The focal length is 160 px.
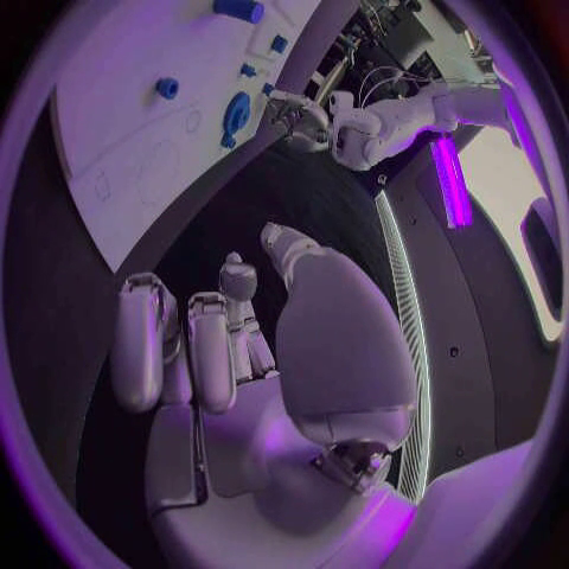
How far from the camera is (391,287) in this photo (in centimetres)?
194.8

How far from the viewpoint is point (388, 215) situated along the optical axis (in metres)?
2.549

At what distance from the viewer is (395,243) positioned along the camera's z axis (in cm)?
224.2

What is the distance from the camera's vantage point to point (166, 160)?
0.130 meters

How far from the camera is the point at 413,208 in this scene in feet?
6.635

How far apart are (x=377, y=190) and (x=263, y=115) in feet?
11.827

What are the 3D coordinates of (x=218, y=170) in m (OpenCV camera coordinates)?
(-0.136, -0.200, 0.298)

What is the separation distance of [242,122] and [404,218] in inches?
118.53

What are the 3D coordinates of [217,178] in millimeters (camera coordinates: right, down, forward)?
(-145, -194, 318)

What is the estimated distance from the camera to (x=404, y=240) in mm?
2072

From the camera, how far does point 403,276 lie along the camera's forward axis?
6.313 feet

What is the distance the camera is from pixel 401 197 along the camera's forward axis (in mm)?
2314

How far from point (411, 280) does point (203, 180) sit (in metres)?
2.489

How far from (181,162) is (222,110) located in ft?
0.276

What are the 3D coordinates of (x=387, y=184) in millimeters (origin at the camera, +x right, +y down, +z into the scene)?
(2269, -1719, 2717)

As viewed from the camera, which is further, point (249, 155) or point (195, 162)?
point (249, 155)

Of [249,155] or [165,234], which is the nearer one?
[165,234]

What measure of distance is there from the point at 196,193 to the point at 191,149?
11.4cm

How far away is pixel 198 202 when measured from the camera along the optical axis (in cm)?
29.2

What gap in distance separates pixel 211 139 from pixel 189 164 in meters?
0.050
